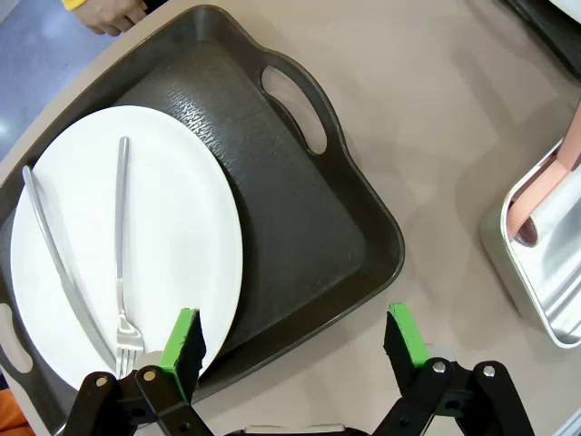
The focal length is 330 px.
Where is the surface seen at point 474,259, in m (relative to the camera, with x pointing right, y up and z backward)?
(0.141, -0.028, -0.223)

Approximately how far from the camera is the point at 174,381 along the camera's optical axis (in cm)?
9.2

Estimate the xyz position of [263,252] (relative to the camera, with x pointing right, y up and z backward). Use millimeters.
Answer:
(-19, -22, -240)

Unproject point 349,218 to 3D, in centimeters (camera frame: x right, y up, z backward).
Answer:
(4.3, 0.3, -23.6)

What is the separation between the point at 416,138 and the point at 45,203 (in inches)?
13.26

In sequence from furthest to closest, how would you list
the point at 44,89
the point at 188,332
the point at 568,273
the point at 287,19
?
the point at 44,89 → the point at 287,19 → the point at 568,273 → the point at 188,332

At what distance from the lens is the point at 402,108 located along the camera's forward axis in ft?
0.795

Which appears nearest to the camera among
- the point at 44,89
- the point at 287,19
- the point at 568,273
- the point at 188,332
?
the point at 188,332

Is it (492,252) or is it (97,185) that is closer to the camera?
(492,252)

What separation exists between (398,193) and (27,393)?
0.417 m

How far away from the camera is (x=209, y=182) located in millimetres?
230

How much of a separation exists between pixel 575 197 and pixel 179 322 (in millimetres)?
260

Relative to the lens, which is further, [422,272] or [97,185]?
[97,185]

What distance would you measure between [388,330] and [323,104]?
15.3cm

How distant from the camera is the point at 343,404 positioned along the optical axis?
0.223m

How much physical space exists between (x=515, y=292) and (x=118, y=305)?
1.015 ft

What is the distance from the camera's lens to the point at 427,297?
0.225m

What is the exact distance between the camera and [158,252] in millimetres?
238

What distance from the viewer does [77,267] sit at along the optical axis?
0.247 meters

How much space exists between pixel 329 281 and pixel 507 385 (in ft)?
0.530

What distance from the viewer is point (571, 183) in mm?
170

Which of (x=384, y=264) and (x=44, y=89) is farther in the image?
(x=44, y=89)

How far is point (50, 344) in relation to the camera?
236mm
